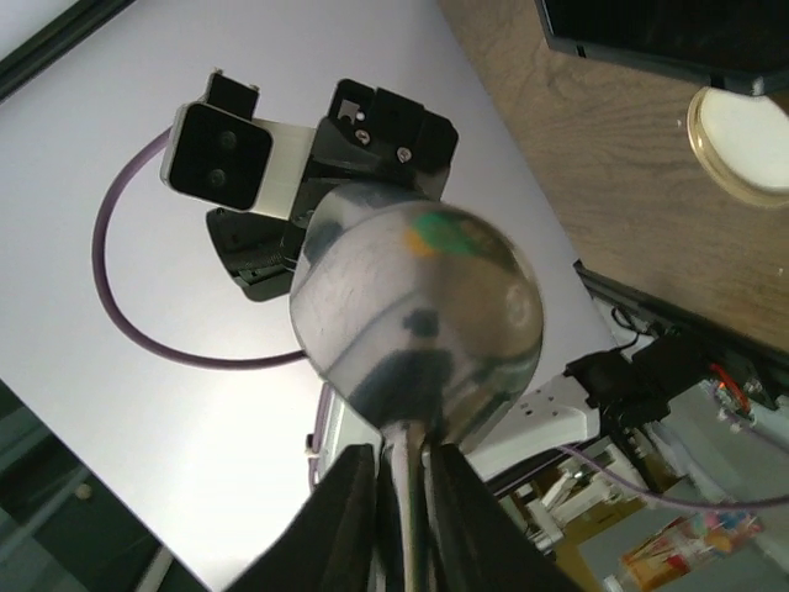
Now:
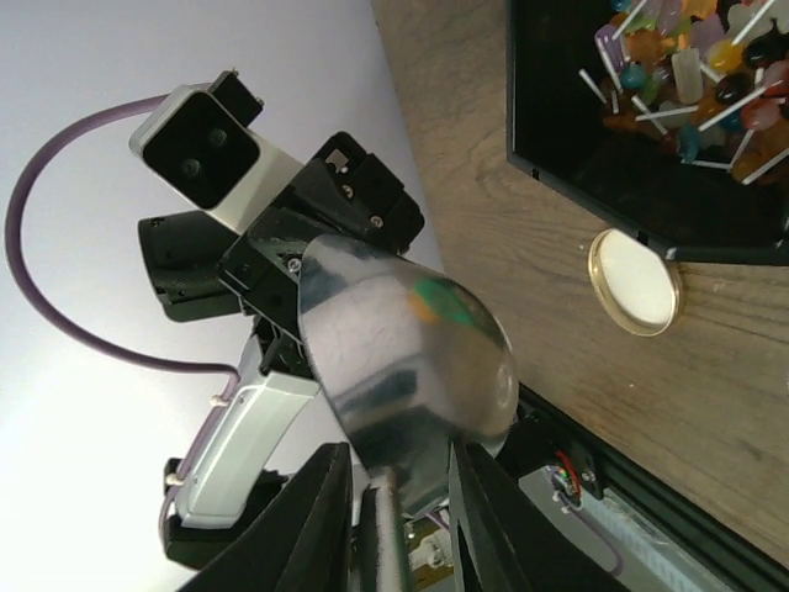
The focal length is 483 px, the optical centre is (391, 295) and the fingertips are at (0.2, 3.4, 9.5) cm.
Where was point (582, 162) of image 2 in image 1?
[648, 20]
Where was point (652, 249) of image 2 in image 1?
[733, 89]
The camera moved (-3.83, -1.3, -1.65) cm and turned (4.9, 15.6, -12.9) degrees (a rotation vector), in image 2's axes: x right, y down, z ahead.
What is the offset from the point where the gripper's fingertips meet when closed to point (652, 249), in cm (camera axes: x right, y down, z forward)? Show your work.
In image 1: (733, 89)
Lens distortion: small
Corrected for the turn = (733, 89) rotated by (-4.9, -15.6, 12.9) degrees = (585, 215)
Shift in x = 585 − 652 = -67 px
Pixels from centre = 585 − 391 = 194 px
Depth = (focal length × move right − pixels from centre × move ahead) / shift = (483 × (-3.83) − 194 × (-1.65)) / (-67) = (-1849.89 − (-320.1)) / (-67) = -1529.79 / (-67) = 22.8 cm
Right of the camera = (x − centre x) × depth / focal length = (652 − 391) × 22.8 / 483 = 12.3 cm
Down from the camera = (y − centre y) × depth / focal length = (249 − 295) × 22.8 / 483 = -2.2 cm
From the fingertips = (right, down, depth) − fingertips = (12.3, -2.2, 22.8) − (0.2, 3.4, 9.5) = (12.1, -5.6, 13.3) cm
Between the fingers? no
